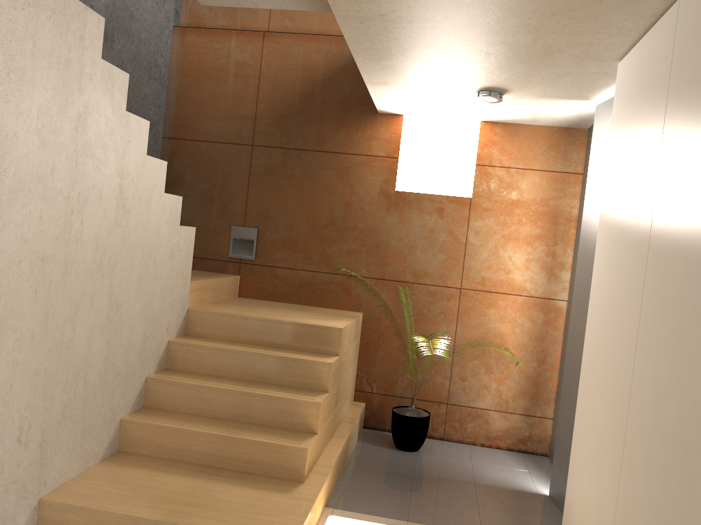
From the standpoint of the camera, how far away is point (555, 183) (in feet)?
15.2

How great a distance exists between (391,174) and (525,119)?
109 centimetres

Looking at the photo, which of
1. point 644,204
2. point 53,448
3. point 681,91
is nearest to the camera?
point 681,91

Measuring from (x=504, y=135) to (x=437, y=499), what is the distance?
270 centimetres

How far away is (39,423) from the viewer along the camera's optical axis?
8.57 ft

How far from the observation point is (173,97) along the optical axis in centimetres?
508

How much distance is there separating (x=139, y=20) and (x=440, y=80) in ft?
7.82

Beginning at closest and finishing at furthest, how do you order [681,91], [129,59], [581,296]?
[681,91]
[581,296]
[129,59]

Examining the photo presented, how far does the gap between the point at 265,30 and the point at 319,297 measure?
2.27m

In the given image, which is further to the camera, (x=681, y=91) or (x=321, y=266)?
(x=321, y=266)

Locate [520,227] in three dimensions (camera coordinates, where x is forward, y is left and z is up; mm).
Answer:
(4676, -1310, 266)

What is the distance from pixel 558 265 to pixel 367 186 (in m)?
1.59

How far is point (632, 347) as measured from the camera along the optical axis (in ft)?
7.67

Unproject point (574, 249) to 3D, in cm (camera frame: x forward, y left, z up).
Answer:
(461, -170, 10)

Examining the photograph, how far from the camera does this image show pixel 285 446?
3.17 metres

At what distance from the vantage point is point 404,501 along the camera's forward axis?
356cm

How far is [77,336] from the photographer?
2.82m

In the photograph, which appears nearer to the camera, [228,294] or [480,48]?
[480,48]

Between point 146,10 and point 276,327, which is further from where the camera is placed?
point 146,10

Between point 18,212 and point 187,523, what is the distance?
1456 millimetres

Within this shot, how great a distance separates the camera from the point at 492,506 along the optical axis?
3.62m

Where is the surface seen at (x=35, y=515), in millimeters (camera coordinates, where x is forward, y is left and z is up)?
(2655, 1379, -1109)

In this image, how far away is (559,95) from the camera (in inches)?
148
